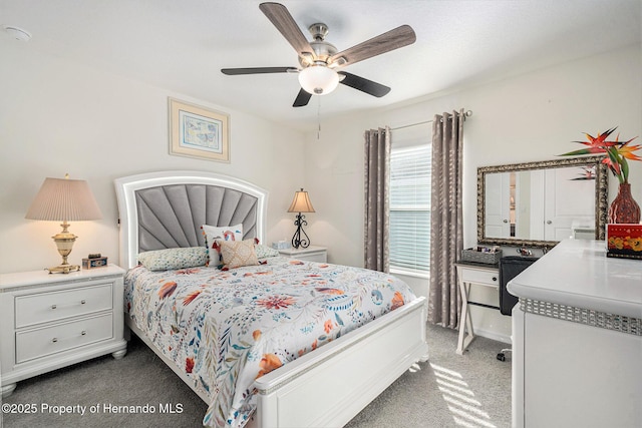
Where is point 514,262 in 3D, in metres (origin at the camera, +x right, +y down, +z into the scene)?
(1.48, 0.37, 2.26)

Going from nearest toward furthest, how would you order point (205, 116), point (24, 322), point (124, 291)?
point (24, 322), point (124, 291), point (205, 116)

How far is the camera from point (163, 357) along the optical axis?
6.90ft

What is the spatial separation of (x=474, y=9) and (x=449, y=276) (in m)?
2.31

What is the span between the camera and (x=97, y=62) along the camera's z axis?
2602 mm

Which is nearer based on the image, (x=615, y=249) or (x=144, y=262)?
(x=615, y=249)

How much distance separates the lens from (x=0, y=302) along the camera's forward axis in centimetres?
196

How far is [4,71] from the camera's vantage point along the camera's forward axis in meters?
2.29

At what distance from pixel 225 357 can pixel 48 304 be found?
167 cm

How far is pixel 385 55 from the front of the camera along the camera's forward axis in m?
2.44

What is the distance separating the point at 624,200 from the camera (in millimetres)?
1305

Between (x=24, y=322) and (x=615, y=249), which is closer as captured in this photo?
(x=615, y=249)

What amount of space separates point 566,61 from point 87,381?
4.56m

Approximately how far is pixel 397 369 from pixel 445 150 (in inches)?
86.1

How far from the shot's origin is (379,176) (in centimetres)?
364

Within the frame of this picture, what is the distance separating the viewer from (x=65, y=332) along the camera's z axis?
7.20ft

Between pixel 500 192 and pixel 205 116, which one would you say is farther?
pixel 205 116

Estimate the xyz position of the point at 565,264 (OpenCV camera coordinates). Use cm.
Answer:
(85, 17, 102)

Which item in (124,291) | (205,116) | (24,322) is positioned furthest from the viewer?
(205,116)

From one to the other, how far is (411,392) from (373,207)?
2121 mm

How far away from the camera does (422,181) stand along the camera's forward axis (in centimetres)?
347

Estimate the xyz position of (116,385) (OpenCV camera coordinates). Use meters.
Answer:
(-1.43, 1.21, 2.08)

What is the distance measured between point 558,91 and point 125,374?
422cm
